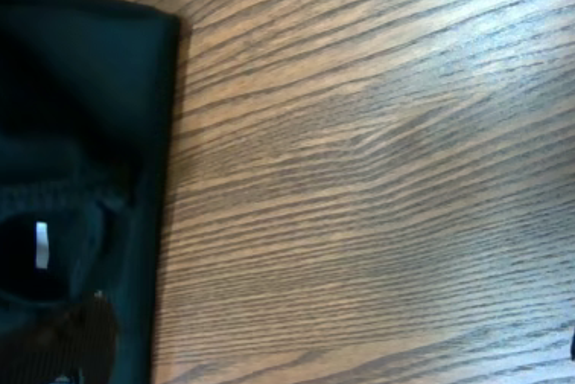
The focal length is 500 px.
left/right + up/down from the tool axis to the garment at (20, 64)
(Unit: inches) Return JSON. Positive means right and up.
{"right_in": -6.0, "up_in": 0.3}

How far does the hand need to go straight ahead to be even with the small white label at (40, 224)? (Unit: inches) Return JSON.
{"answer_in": 5.9}

to reach the small white label at (40, 224) do the jaws go right? Return JSON.
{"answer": false}

how far ahead of the gripper tips is the garment along its axis
(Unit: inches) Return JSON.
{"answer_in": 5.8}

